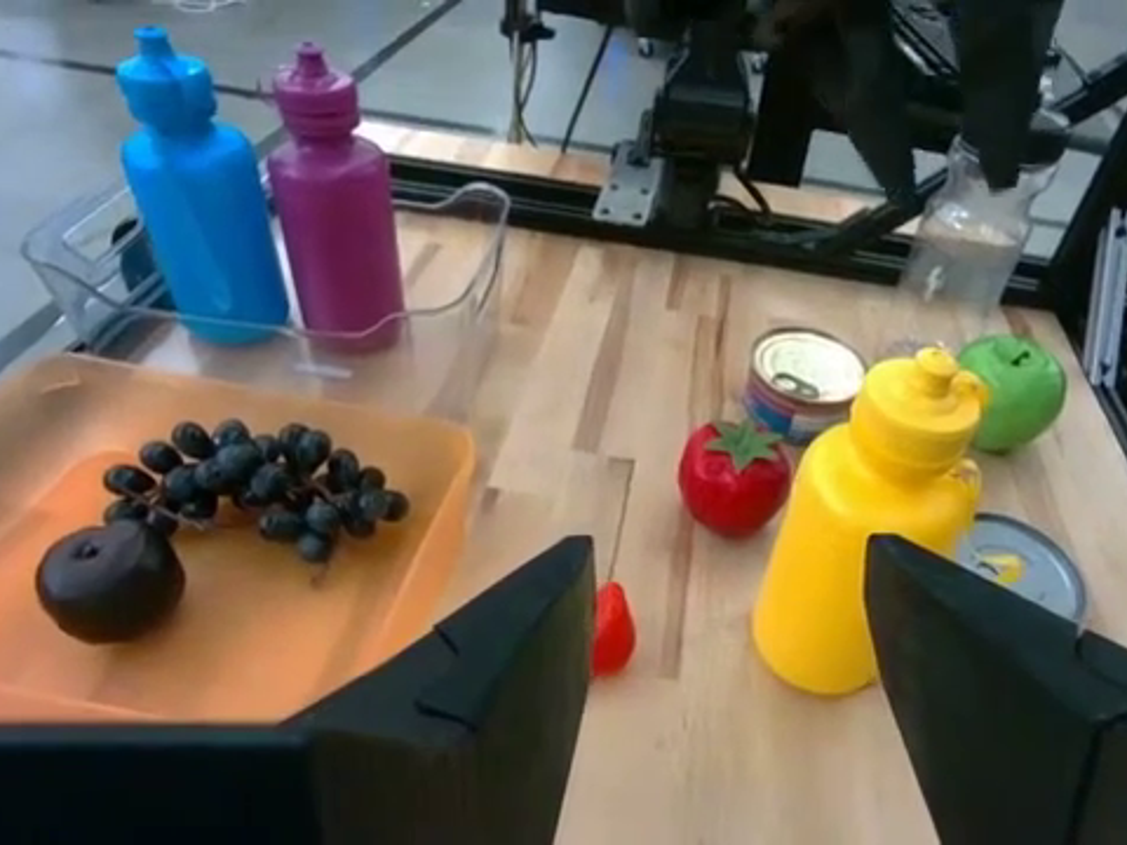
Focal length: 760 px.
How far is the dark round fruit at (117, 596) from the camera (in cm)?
35.5
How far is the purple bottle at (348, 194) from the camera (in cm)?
47.9
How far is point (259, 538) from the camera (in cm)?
42.0
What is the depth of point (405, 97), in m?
3.23
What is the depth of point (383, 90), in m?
3.27
